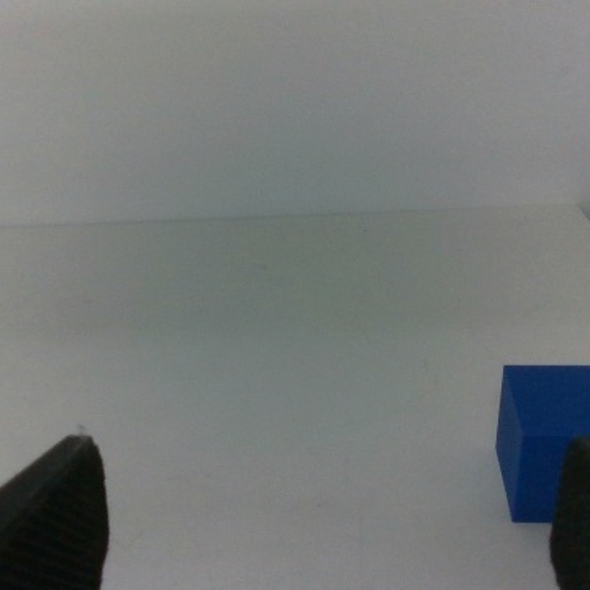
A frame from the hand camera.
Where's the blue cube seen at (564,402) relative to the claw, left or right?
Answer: For the blue cube seen at (564,402), it's right.
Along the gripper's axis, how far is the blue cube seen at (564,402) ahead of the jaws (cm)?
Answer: That'd be 19.1 cm.
